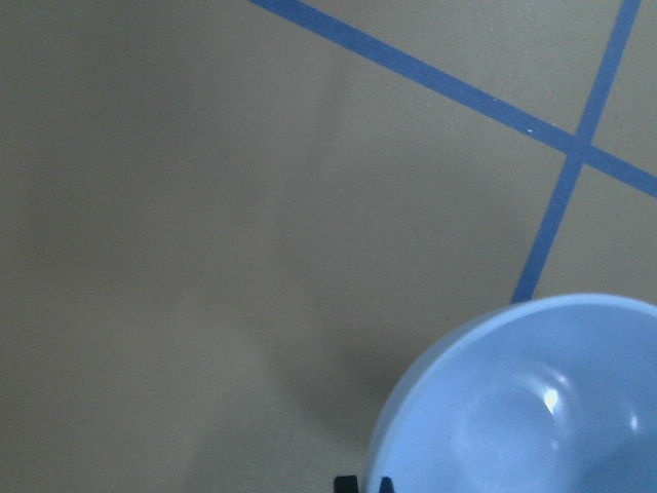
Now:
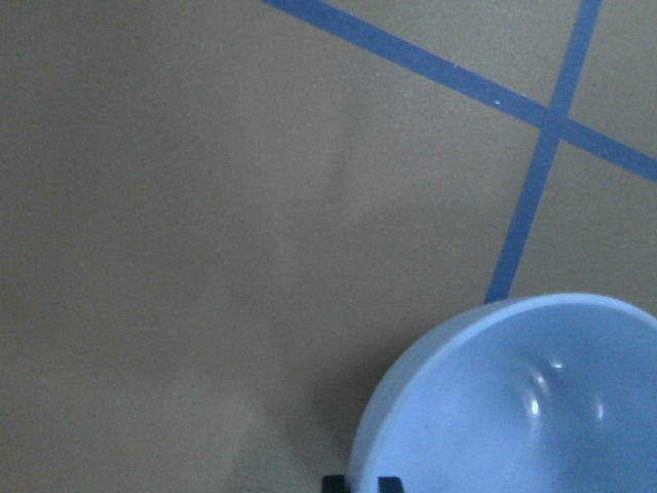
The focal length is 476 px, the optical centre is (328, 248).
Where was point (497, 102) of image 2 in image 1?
[529, 129]
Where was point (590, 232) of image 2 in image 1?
[608, 245]
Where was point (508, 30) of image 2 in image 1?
[541, 68]
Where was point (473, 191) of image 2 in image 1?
[505, 206]
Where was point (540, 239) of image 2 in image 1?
[562, 250]
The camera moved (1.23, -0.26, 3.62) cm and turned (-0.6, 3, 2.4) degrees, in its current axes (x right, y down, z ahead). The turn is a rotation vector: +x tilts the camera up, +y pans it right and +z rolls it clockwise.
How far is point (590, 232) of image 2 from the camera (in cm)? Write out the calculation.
In image 1: (608, 245)
Lens distortion: small
Corrected for the turn = (608, 245) rotated by (0.6, -3, -2.4) degrees = (575, 229)
Parallax in x = 575 − 590 = -15 px
Pixels from centre = 575 − 328 = 247 px
Depth = (focal length × move right − pixels from centre × move ahead) ÷ parallax = (476 × 1.23 − 247 × 3.62) ÷ (-15) = (585.48 − 894.14) ÷ (-15) = -308.66 ÷ (-15) = 20.6 cm
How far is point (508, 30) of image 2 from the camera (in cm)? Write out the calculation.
In image 1: (541, 68)
Lens distortion: small
Corrected for the turn = (541, 68) rotated by (0.6, -3, -2.4) degrees = (505, 58)
Parallax in y = 58 − 30 = 28 px
Pixels from centre = 58 − 248 = -190 px
Depth = (focal length × move down − pixels from centre × move ahead) ÷ parallax = (476 × (-0.26) − (-190) × 3.62) ÷ 28 = (-123.76 − (-687.8)) ÷ 28 = 564.04 ÷ 28 = 20.1 cm
